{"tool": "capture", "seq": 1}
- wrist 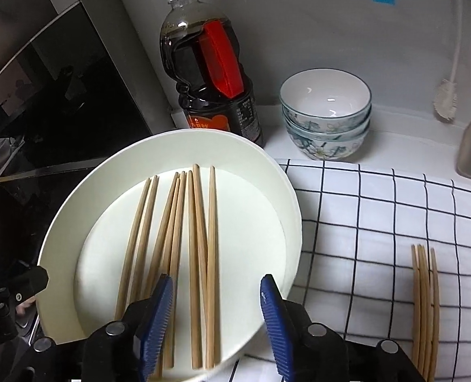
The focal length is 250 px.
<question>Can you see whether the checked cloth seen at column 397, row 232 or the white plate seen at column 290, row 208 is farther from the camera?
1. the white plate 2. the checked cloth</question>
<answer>2. the checked cloth</answer>
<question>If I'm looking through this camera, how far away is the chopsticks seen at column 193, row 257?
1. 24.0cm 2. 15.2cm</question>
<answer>1. 24.0cm</answer>
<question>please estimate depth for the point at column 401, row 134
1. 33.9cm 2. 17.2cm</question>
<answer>1. 33.9cm</answer>
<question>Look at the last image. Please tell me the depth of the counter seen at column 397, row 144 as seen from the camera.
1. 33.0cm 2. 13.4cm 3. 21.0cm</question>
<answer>1. 33.0cm</answer>
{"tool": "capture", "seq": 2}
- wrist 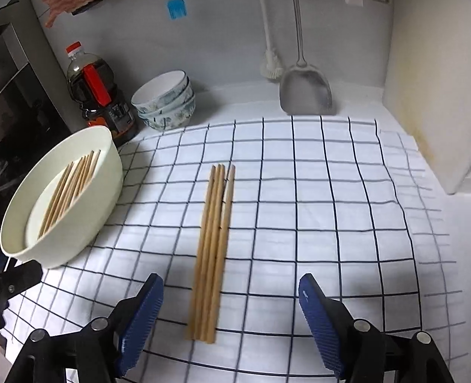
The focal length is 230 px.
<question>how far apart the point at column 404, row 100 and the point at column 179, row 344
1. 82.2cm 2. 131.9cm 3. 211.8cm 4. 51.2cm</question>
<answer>4. 51.2cm</answer>
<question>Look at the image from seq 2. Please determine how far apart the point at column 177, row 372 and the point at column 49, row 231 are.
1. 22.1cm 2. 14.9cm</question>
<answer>1. 22.1cm</answer>
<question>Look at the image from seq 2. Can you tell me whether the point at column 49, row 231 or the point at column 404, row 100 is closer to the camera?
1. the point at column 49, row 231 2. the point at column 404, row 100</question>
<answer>1. the point at column 49, row 231</answer>
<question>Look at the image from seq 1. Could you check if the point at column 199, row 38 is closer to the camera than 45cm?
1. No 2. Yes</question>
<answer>2. Yes</answer>
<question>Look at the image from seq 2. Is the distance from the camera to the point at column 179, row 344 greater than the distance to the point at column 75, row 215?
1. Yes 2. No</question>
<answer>2. No</answer>
